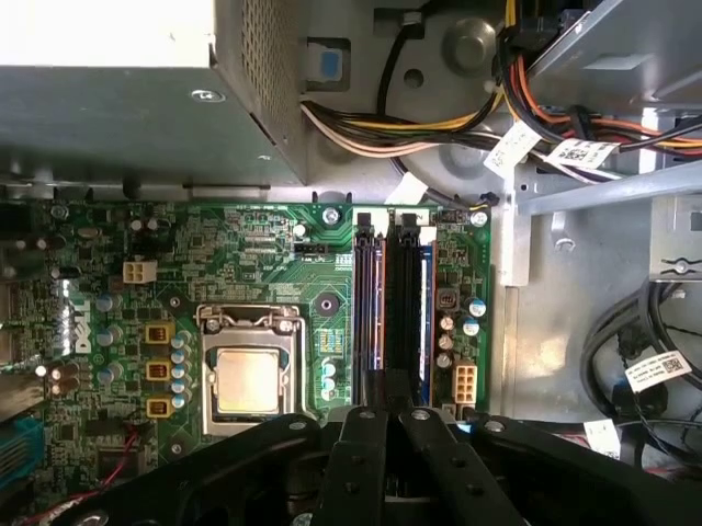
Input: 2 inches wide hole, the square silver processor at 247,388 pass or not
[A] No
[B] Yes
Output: B
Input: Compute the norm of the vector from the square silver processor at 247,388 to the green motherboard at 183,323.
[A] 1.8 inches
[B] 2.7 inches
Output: A
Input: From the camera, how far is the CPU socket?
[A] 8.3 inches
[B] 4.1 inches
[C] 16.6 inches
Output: A
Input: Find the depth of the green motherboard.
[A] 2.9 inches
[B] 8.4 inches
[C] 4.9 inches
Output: B
